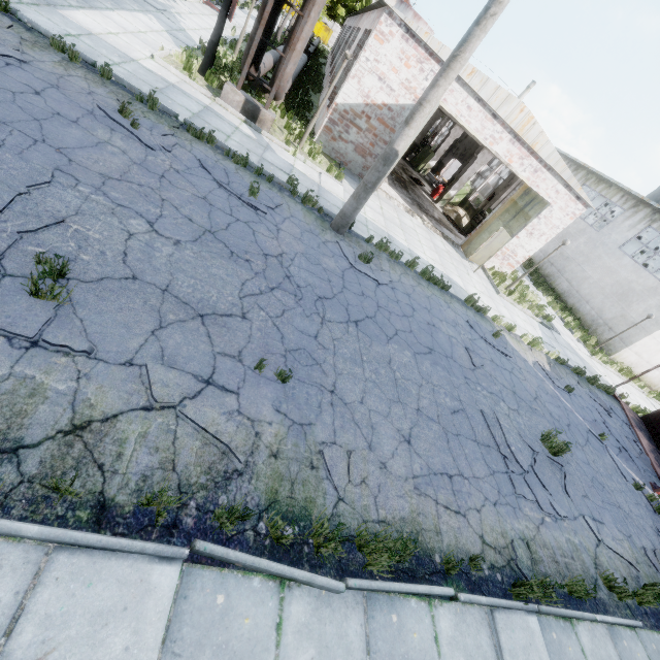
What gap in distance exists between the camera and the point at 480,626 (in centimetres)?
417

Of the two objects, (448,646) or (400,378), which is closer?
(448,646)

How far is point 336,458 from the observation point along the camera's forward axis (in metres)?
4.50

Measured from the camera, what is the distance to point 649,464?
40.1 ft

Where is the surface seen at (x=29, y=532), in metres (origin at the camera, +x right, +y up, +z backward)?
(-2.21, -1.49, -2.42)

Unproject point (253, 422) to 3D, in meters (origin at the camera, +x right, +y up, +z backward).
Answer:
(-0.97, -1.17, -4.18)

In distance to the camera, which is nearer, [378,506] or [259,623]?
[259,623]

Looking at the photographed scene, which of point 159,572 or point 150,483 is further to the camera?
point 150,483

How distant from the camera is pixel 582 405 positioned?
12.3 metres

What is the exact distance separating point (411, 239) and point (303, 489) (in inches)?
455

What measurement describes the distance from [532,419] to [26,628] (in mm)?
10136

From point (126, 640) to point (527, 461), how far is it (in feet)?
25.1

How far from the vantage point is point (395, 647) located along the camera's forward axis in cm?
346

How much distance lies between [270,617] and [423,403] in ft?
14.5

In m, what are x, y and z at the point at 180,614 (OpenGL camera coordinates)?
(-1.22, -2.33, -2.71)

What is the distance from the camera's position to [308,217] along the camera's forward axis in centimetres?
911

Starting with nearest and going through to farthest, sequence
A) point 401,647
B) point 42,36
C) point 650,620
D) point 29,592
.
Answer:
1. point 29,592
2. point 401,647
3. point 650,620
4. point 42,36

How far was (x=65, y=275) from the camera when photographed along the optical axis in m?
3.96

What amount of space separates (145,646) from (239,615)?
752 millimetres

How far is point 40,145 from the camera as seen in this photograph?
202 inches

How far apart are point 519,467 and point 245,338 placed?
637 cm

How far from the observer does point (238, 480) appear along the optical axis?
3637 mm

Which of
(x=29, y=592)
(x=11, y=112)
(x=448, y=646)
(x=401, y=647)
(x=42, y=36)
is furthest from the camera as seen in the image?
(x=42, y=36)
